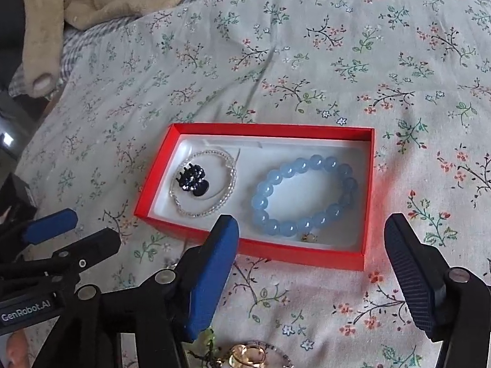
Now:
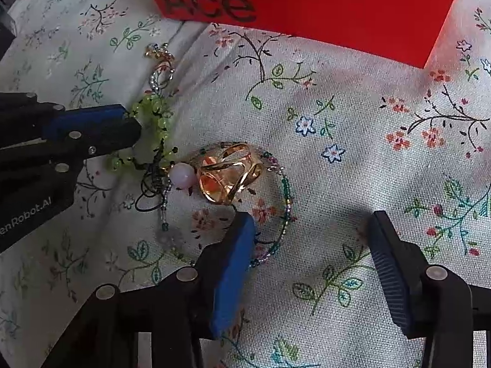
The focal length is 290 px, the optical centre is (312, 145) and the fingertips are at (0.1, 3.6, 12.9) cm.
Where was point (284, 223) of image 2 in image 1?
out of view
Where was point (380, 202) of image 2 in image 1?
out of view
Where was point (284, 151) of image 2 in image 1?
[278, 345]
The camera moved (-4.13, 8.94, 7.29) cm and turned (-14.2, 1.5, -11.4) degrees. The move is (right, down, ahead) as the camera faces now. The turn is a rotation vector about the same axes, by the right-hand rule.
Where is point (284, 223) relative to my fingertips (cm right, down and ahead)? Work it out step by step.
Match in image 1: out of view, so can't triangulate
Estimated depth ≈ 11.6 cm
Right of the camera = (x − centre x) × depth ÷ focal length = (284 − 312) × 11.6 ÷ 290 = -1.1 cm
Down from the camera = (y − centre y) × depth ÷ focal length = (223 − 145) × 11.6 ÷ 290 = 3.1 cm
From the fingertips = (right, down, depth) − fingertips = (-1.1, 3.1, 11.6) − (0.1, 3.6, 12.9) = (-1.2, -0.5, -1.3) cm
Between the fingers? yes
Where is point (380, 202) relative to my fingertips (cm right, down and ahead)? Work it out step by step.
Match in image 1: out of view, so can't triangulate
Estimated depth ≈ 11.9 cm
Right of the camera = (x − centre x) × depth ÷ focal length = (380 − 312) × 11.9 ÷ 290 = 2.8 cm
Down from the camera = (y − centre y) × depth ÷ focal length = (202 − 145) × 11.9 ÷ 290 = 2.3 cm
From the fingertips = (right, down, depth) − fingertips = (2.8, 2.3, 11.9) − (0.1, 3.6, 12.9) = (2.7, -1.3, -1.0) cm
Between the fingers? maybe
